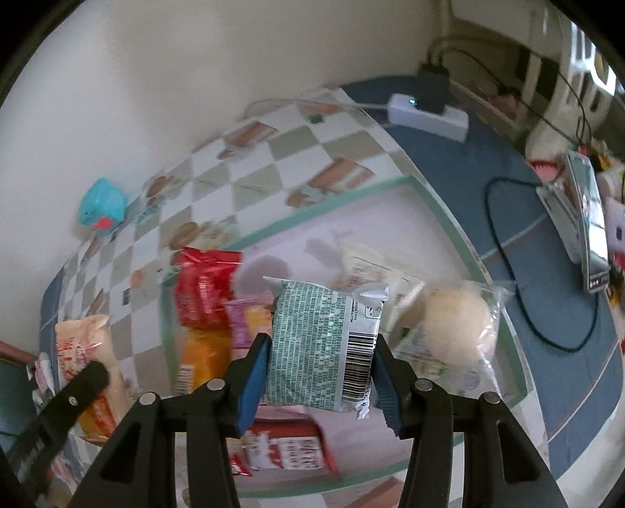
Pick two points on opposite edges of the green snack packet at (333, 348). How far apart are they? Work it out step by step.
Physical size ≈ 4.8 cm
Edges: (272, 345), (373, 351)
Size in pixels = √((373 - 272)² + (351 - 345)²) = 101 px
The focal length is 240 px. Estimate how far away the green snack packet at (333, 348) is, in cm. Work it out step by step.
Depth = focal length × physical size / size in pixels = 240 × 4.8 / 101 = 11.4 cm
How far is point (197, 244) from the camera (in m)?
0.27
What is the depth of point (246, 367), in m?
0.09
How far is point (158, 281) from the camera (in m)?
0.27
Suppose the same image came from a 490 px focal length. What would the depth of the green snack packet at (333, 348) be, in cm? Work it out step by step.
Depth = focal length × physical size / size in pixels = 490 × 4.8 / 101 = 23.3 cm
